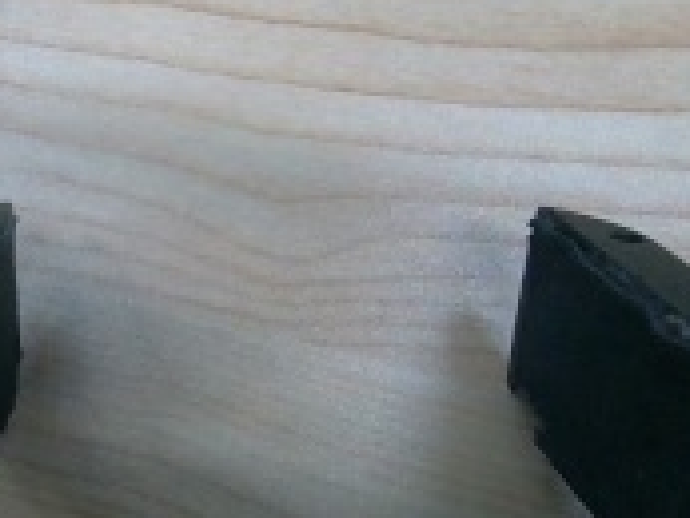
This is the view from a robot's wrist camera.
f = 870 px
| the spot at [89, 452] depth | 10.4 centimetres |
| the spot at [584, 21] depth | 14.3 centimetres |
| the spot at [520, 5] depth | 14.3 centimetres |
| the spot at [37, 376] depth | 10.7 centimetres |
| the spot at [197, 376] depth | 11.1 centimetres |
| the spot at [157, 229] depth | 11.7 centimetres |
